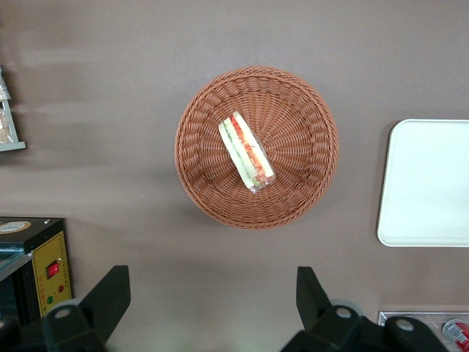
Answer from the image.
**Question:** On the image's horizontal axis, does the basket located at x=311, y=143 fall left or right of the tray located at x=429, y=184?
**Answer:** left

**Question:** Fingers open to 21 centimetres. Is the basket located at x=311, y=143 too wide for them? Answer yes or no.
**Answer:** yes

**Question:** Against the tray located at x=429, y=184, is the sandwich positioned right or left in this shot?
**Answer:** left

